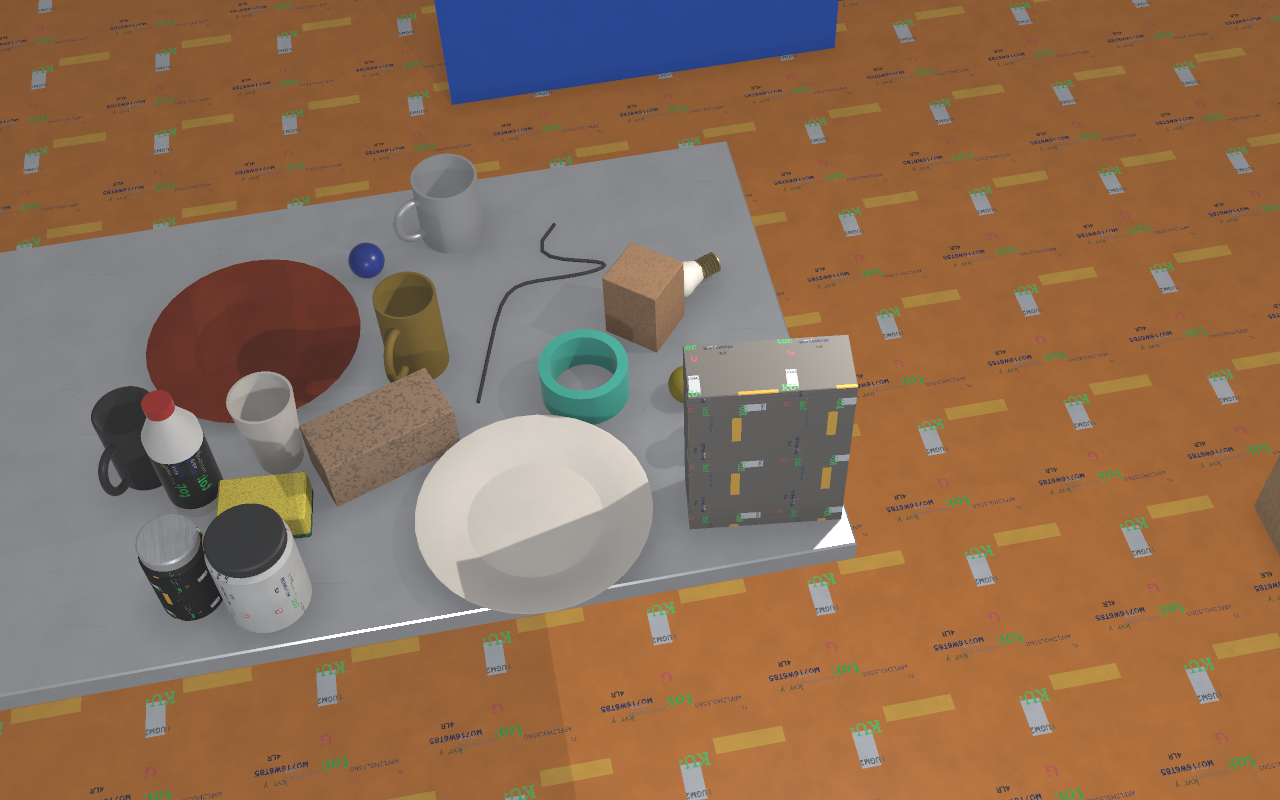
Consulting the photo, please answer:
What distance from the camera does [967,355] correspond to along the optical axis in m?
2.91

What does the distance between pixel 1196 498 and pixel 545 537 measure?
1536 millimetres

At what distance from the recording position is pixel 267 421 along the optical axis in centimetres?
158.0

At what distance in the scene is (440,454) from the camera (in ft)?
5.48

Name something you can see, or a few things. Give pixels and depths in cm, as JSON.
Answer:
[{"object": "bottle", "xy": [180, 455], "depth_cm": 155.5}, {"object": "mug", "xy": [413, 332], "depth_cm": 167.1}]

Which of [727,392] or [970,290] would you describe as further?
[970,290]

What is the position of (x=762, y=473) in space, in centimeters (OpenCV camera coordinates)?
(12.3, 7.4, 153.3)

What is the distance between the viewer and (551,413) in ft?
5.60

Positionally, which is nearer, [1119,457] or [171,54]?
[1119,457]

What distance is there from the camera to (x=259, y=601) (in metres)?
1.49

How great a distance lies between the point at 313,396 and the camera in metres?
1.71

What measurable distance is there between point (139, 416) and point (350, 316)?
26.7 centimetres

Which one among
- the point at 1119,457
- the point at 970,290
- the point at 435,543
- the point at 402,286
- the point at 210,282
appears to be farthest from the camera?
the point at 970,290

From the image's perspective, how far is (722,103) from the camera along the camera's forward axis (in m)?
3.37

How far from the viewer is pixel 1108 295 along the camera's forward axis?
2990 mm

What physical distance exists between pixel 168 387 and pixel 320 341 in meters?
0.18

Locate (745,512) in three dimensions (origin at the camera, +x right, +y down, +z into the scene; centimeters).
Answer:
(11.0, 11.7, 158.8)

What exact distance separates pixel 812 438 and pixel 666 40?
6.716 ft
